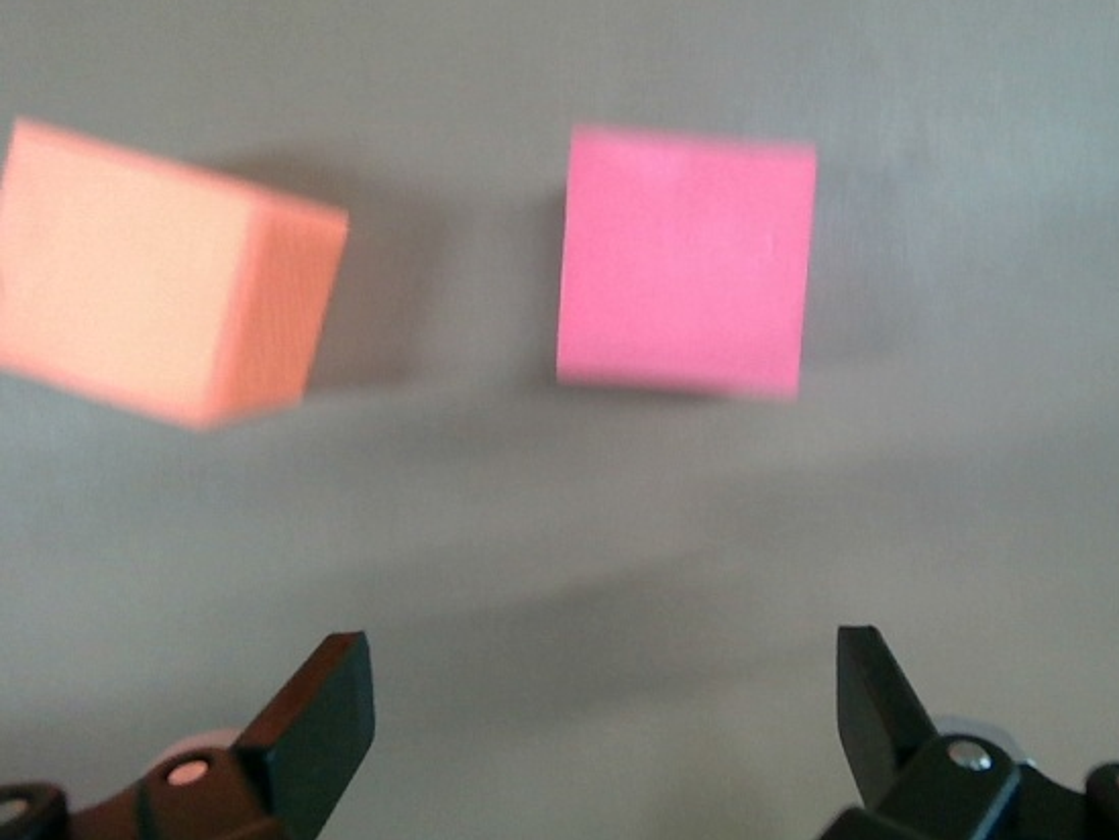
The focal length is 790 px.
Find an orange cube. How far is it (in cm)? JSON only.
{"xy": [166, 286], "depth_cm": 19.3}
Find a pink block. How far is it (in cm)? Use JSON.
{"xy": [685, 255], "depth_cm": 19.1}
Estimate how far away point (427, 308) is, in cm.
25.1
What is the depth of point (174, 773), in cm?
10.2
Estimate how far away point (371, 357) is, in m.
0.25
